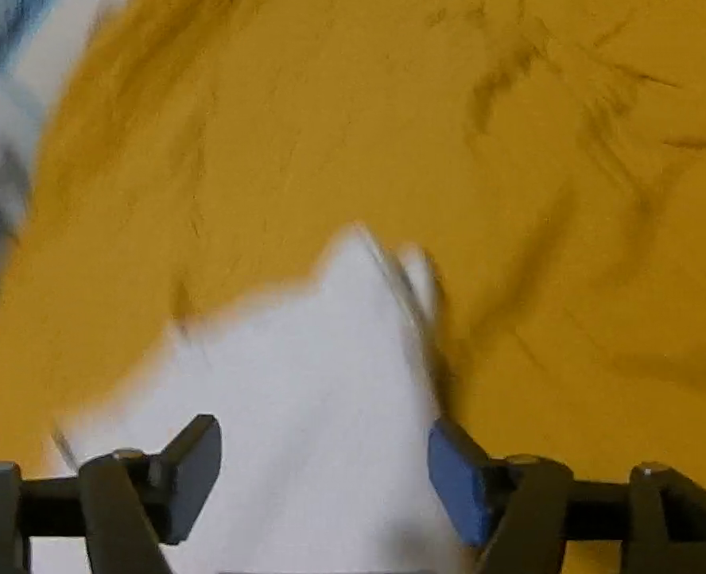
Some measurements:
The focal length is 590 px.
Identify whichever of the surface at (267, 62) and the surface at (428, 23) lies farther from the camera. Tell me briefly.
It would be the surface at (267, 62).
Quick one: depth of the surface at (263, 192) (centimetres)? Tell me briefly.
Estimated at 48.8 cm.
farther from camera: the surface at (256, 13) or the surface at (277, 230)? Tell me briefly.
The farther one is the surface at (256, 13).
Range to the surface at (320, 412) (centimetres)? Tell me briefly.
It's roughly 28.5 cm from the lens.
The surface at (584, 260) — depth (centimetres)? Tell me briefly.
Roughly 22.6 cm.
Please determine how far apart the surface at (267, 62) and the surface at (263, 192) are. [centimetres] Tell me briefly.
About 32.6 cm, straight-line.
Distance from the surface at (428, 23) to the surface at (277, 230) (centimetres)? Tell me briefly.
Roughly 21.1 cm in a straight line.
